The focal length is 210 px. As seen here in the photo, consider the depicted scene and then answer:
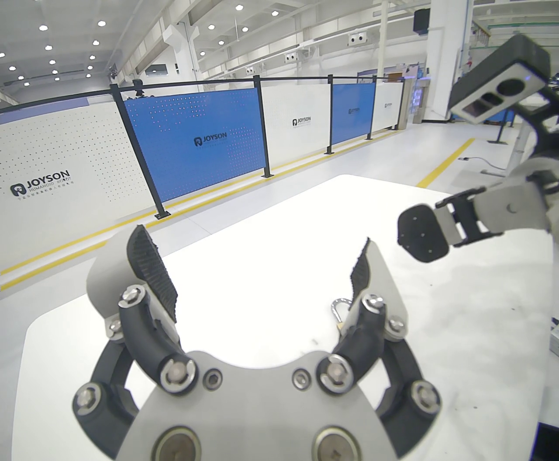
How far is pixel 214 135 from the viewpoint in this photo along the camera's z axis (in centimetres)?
218.3

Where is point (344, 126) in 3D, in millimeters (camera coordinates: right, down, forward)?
(1359, -1816, 3493)

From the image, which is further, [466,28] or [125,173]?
[466,28]

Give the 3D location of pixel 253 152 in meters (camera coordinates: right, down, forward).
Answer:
(-0.132, -0.997, 2.564)

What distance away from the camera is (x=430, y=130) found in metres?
4.204

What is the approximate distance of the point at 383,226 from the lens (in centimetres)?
49.0

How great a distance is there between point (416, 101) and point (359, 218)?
6.091 meters

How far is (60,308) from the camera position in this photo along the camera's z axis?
367 mm

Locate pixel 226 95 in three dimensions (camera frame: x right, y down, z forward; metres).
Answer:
(-0.398, -1.421, 2.112)

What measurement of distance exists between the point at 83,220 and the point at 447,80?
23.223 feet

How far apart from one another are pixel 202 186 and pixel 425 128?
16.564ft

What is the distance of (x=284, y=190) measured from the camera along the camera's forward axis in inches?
90.64

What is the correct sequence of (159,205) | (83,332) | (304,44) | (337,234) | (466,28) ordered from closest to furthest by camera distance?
(83,332) → (337,234) → (159,205) → (466,28) → (304,44)

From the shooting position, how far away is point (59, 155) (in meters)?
1.455

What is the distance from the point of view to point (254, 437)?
47 mm

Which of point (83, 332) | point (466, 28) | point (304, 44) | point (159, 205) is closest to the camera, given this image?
point (83, 332)

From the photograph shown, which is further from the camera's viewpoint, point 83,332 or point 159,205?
point 159,205

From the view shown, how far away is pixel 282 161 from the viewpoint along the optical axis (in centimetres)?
293.6

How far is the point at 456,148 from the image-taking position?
3.084 meters

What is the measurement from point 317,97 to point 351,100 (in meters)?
0.863

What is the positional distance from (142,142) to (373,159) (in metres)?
2.859

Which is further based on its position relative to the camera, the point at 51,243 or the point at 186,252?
the point at 51,243

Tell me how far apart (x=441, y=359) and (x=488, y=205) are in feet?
0.630
